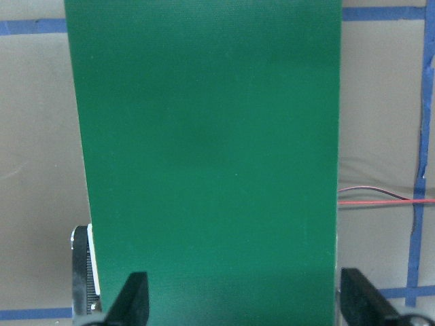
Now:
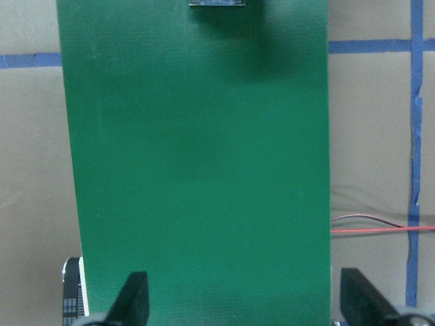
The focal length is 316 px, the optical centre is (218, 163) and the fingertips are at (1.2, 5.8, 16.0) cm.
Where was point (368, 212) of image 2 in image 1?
[373, 184]
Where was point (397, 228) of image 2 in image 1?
[403, 201]
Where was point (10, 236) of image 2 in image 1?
[17, 205]
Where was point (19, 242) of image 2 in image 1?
[26, 210]
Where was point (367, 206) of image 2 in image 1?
[373, 178]
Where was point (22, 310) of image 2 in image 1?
[32, 276]
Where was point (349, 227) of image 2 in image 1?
[354, 199]
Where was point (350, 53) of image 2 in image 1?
[361, 21]
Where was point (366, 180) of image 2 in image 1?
[372, 152]
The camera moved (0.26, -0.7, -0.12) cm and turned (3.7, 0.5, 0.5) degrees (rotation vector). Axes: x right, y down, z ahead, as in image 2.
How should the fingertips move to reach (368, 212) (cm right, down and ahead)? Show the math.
Same point in image 1: (373, 184)
Lens distortion: small
Without the rotation = (373, 184) rotated by (-3.7, -0.5, -0.5) degrees = (371, 203)
Disparity in y = 203 - 212 = -9 px, too small to triangulate
Depth ≈ 26.5 cm
Right of the camera = (x - centre x) × depth / focal length = (368 - 218) × 26.5 / 316 = 12.6 cm
Down from the camera = (y - centre y) × depth / focal length = (212 - 163) × 26.5 / 316 = 4.1 cm
From the fingertips = (right, down, depth) - fingertips = (12.6, 4.1, 26.5) - (1.2, 5.8, 16.0) = (11.4, -1.7, 10.5) cm
Between the fingers? no
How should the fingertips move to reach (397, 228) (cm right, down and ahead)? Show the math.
Same point in image 1: (403, 201)
Lens distortion: small
Without the rotation = (403, 201) rotated by (-3.7, -0.5, -0.5) degrees = (402, 220)
Disparity in y = 220 - 228 = -8 px, too small to triangulate
Depth ≈ 26.7 cm
Right of the camera = (x - centre x) × depth / focal length = (397 - 218) × 26.7 / 316 = 15.1 cm
Down from the camera = (y - centre y) × depth / focal length = (228 - 163) × 26.7 / 316 = 5.5 cm
From the fingertips = (right, down, depth) - fingertips = (15.1, 5.5, 26.7) - (1.2, 5.8, 16.0) = (13.9, -0.3, 10.7) cm
Between the fingers? no
